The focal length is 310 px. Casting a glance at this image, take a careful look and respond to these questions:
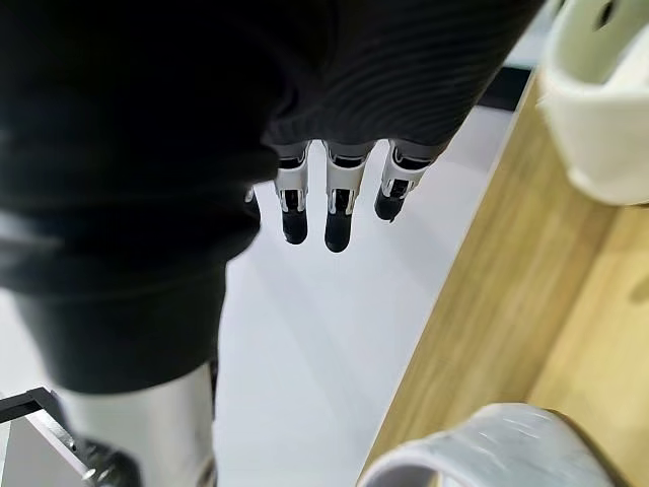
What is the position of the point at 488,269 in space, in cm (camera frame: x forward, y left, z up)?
(19.0, -10.7, -0.9)

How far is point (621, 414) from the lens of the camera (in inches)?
5.69

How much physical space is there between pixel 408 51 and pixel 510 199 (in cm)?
16.7

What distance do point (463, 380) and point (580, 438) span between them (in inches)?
2.36

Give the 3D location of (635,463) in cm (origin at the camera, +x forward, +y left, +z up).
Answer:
(13.8, -15.2, -9.9)

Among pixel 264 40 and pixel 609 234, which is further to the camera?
pixel 609 234

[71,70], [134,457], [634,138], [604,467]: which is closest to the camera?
[71,70]

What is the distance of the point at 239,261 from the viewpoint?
0.364 m

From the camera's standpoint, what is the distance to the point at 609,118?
0.110 m

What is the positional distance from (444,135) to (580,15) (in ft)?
0.320

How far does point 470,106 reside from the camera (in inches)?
2.87

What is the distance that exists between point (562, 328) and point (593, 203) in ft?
0.224

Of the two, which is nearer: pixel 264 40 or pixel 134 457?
pixel 264 40

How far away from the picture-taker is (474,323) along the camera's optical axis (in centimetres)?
19.3

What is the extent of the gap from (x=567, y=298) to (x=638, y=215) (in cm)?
5.2

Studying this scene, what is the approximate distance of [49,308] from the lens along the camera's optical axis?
0.149ft

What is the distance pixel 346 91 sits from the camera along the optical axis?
0.184ft

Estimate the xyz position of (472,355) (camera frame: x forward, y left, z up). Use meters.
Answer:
(0.193, -0.099, -0.064)

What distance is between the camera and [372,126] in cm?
6.8

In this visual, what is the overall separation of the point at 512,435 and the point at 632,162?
0.118m

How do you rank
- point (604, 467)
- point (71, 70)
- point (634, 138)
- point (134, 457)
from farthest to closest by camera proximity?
1. point (604, 467)
2. point (634, 138)
3. point (134, 457)
4. point (71, 70)

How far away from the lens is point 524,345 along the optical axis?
17.6 cm

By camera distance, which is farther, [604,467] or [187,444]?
[604,467]
